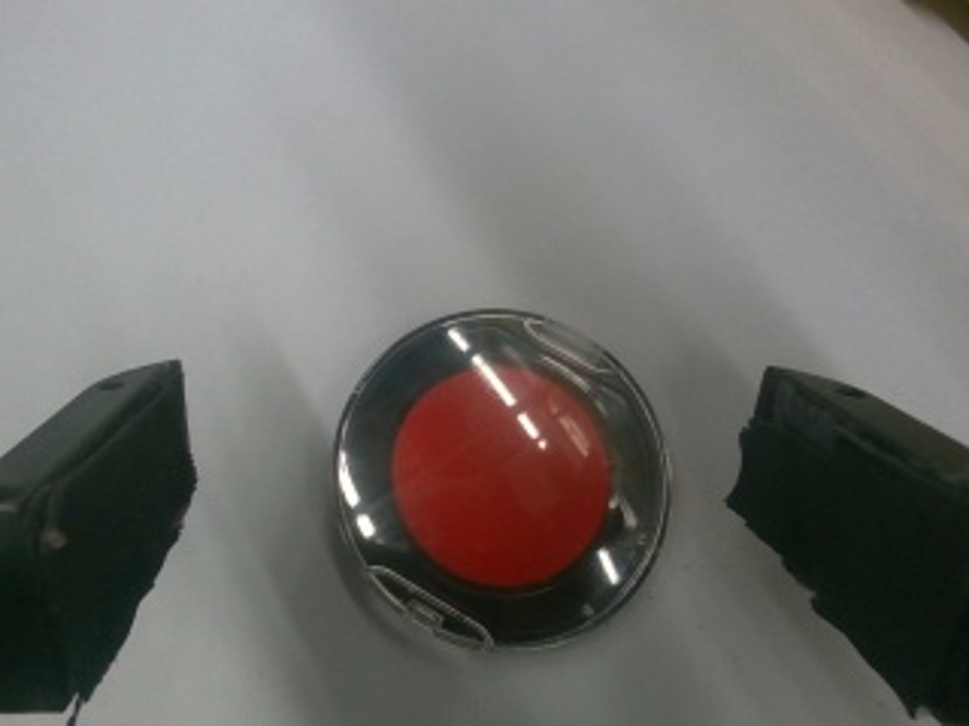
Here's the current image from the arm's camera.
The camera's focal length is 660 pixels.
**Not the length, the width: how wide is the red disc? Answer in mm. A rough figure will do. Digits only.**
40

